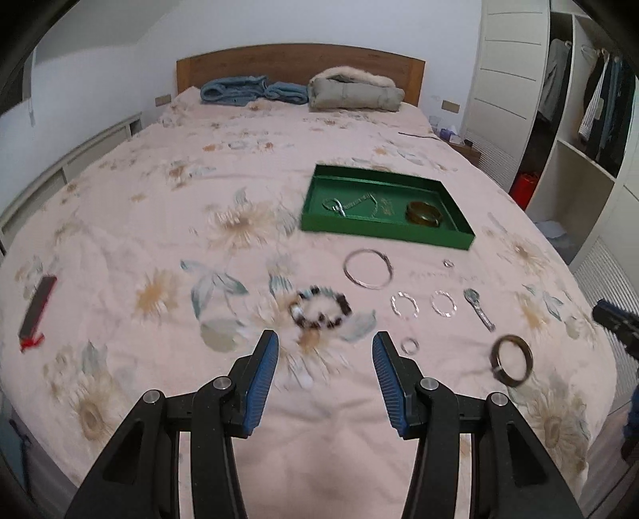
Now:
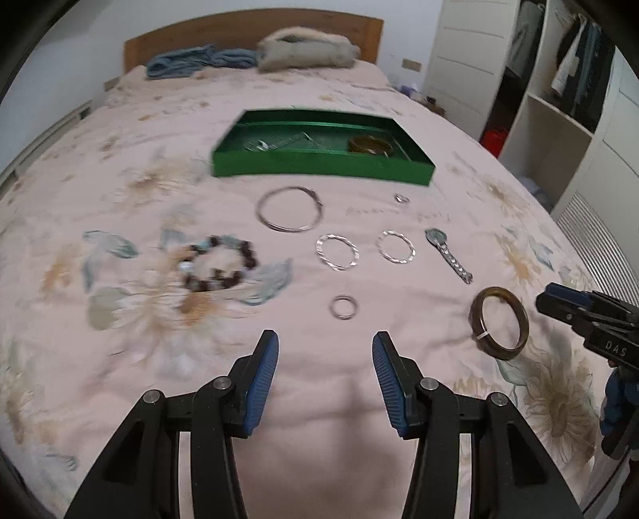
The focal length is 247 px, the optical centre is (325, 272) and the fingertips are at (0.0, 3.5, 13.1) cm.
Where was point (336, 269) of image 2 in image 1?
[404, 319]
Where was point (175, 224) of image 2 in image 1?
[278, 272]
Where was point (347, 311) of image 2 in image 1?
[412, 349]
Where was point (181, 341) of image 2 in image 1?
[302, 364]
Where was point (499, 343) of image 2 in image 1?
[509, 375]
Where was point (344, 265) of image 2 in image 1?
[409, 316]
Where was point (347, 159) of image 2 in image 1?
[408, 228]
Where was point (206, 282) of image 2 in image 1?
[315, 323]
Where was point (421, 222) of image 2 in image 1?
[461, 283]
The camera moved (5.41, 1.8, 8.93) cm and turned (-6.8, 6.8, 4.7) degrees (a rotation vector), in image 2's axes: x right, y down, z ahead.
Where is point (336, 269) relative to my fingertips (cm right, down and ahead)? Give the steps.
Match in image 1: (404, 319)
Lens distortion: too large to triangulate
Estimated depth ≈ 20.4 cm
Right of the camera = (x − centre x) × depth ÷ focal length = (336 − 325) × 20.4 ÷ 247 = 0.9 cm
Down from the camera = (y − centre y) × depth ÷ focal length = (269 − 272) × 20.4 ÷ 247 = -0.2 cm
From the fingertips = (right, down, depth) − fingertips = (0.9, -0.2, 20.4) − (0.0, 3.5, 13.1) = (0.9, -3.7, 7.3) cm
Would the fingertips close on that exact spot? no
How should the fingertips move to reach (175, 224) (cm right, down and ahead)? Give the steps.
Match in image 1: (278, 272)
Lens distortion: too large to triangulate
Estimated depth ≈ 21.5 cm
Right of the camera ≈ -15.2 cm
Down from the camera ≈ -4.9 cm
From the fingertips = (right, down, depth) − fingertips = (-15.2, -4.9, 21.5) − (0.0, 3.5, 13.1) = (-15.2, -8.4, 8.4) cm
Would the fingertips close on that exact spot? no
